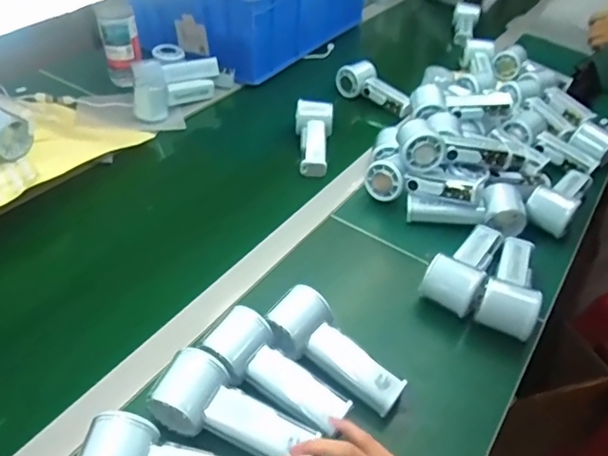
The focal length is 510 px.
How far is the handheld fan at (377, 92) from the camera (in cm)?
94.1
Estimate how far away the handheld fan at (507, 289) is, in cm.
59.3
